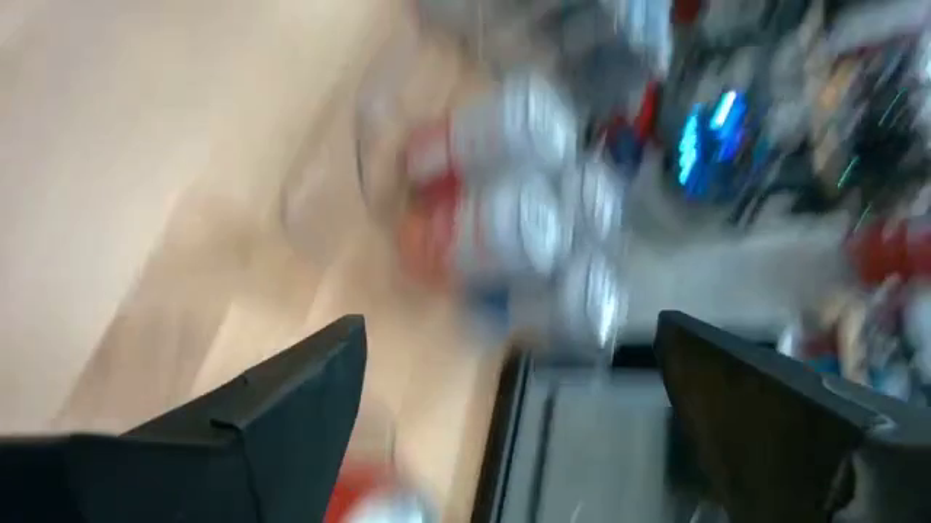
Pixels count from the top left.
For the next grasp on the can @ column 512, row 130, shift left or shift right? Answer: right
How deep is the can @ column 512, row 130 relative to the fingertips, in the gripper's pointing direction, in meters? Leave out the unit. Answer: 0.21
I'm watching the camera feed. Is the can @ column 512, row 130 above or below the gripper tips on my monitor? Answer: above
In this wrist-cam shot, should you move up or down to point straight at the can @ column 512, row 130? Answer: up
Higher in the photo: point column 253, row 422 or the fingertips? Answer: the fingertips
